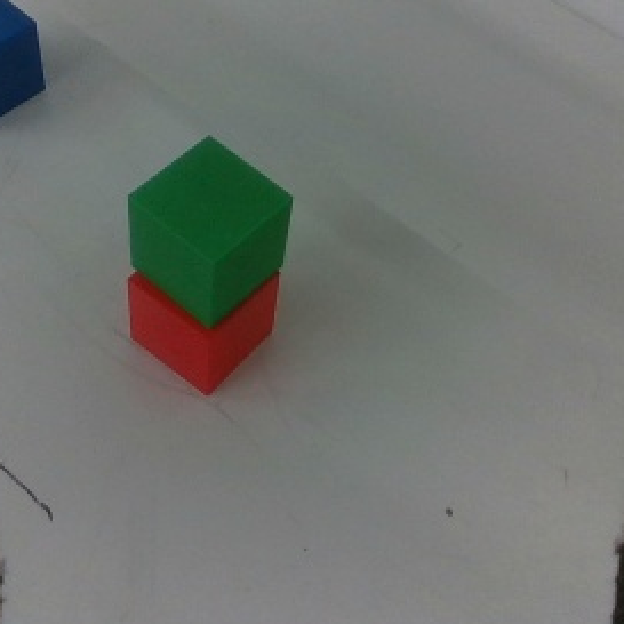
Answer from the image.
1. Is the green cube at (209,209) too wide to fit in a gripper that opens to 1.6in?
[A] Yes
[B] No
A
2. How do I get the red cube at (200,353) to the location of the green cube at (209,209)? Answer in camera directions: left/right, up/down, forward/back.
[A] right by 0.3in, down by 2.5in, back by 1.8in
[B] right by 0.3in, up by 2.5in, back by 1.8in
B
